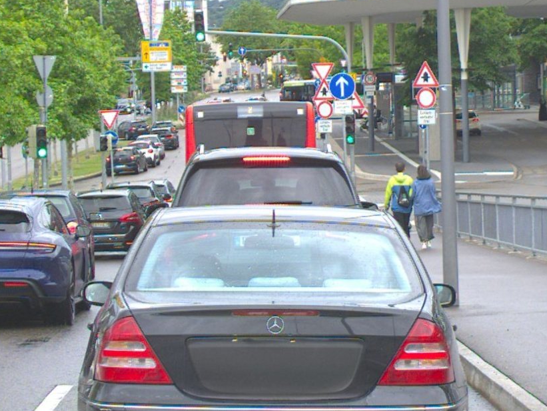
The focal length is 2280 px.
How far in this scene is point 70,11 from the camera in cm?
6831

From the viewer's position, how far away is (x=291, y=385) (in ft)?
30.2

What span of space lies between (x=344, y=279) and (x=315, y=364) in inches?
24.9

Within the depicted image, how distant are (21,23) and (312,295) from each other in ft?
156

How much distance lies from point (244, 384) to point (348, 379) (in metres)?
0.43

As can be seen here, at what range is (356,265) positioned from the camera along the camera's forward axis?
34.1 feet

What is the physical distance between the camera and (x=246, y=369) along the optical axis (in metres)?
9.24

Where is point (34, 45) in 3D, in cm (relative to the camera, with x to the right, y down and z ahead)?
(-594, -395, 5673)

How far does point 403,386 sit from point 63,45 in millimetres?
48737

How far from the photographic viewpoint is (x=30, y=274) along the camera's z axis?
23607 millimetres

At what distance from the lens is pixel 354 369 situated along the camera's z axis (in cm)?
908

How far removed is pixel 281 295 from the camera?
9946mm

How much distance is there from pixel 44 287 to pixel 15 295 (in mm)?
337

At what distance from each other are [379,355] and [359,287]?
648mm

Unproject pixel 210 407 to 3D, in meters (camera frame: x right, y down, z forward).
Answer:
(-0.25, 0.81, 9.17)

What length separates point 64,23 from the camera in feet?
224

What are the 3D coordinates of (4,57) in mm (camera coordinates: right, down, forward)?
(-5784, -3152, 48996)

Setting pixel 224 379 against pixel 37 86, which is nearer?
pixel 224 379

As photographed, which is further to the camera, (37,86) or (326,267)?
(37,86)

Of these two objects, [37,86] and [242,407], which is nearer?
[242,407]

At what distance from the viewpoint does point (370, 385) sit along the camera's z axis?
30.1 feet
